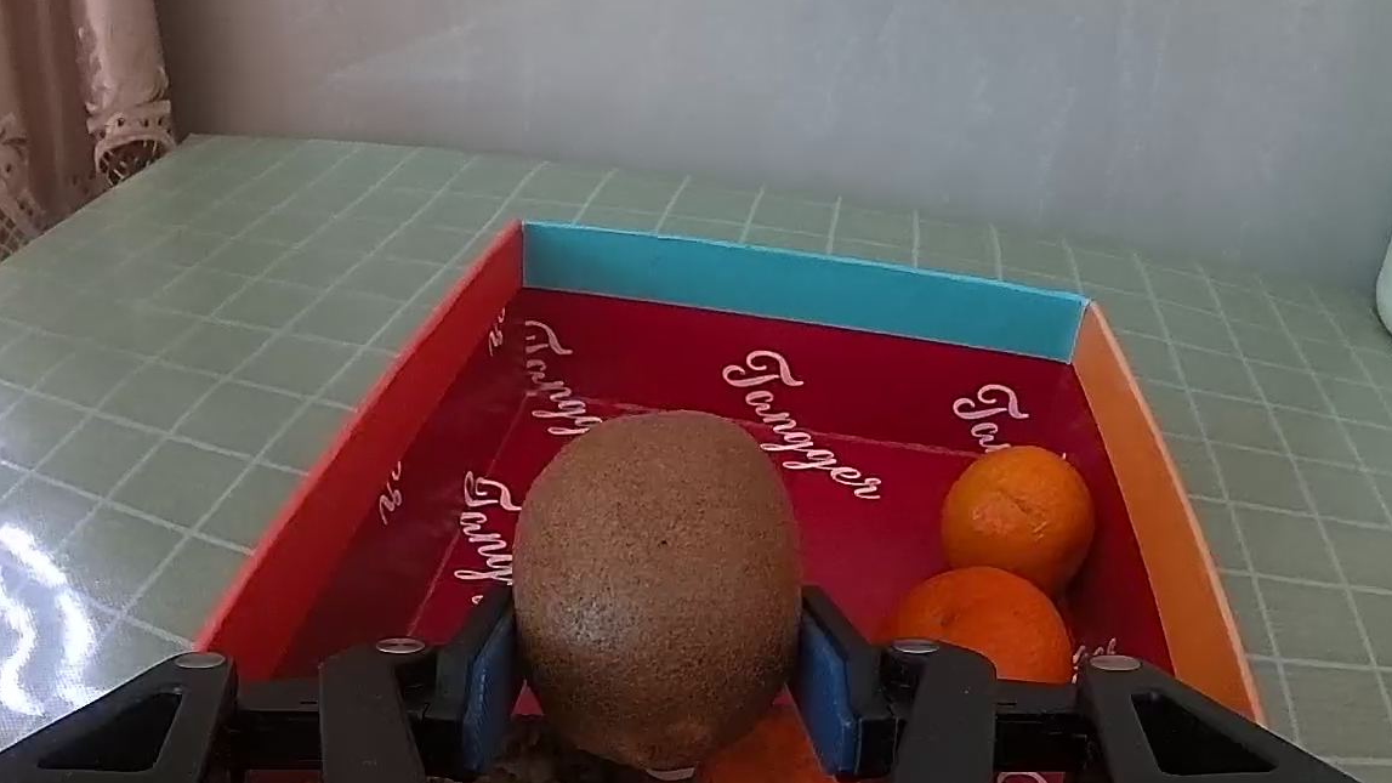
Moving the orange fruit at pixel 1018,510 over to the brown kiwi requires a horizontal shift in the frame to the left.
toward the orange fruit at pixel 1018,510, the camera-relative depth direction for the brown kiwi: farther
